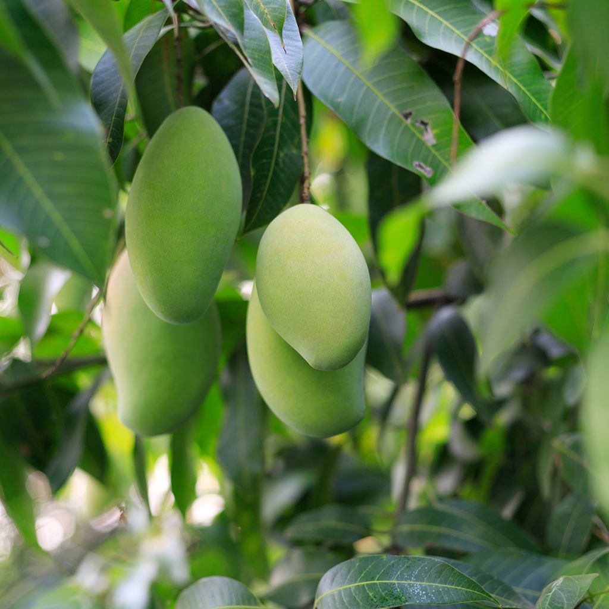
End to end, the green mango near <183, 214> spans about 13cm.
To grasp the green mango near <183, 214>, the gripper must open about 7cm.
